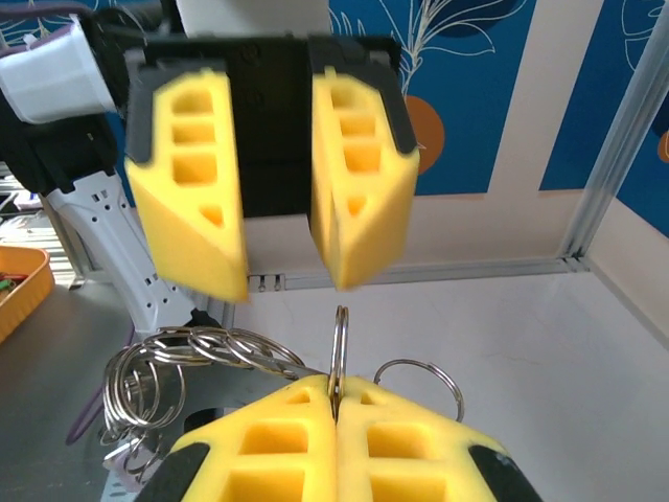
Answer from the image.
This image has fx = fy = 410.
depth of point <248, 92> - 5.4 in.
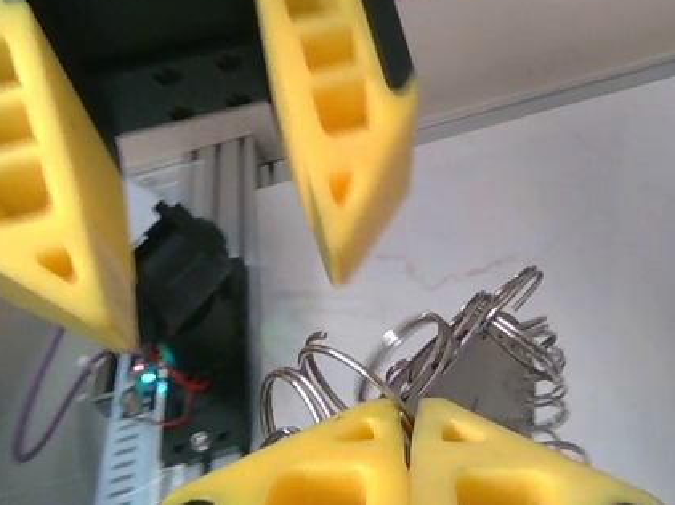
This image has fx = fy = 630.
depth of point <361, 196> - 4.4 in.
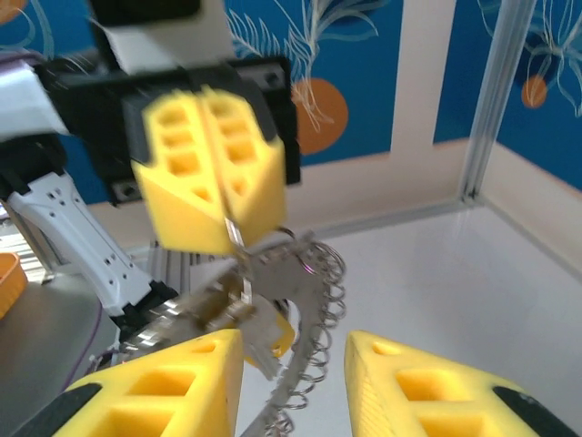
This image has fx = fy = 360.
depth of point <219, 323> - 4.6 in.
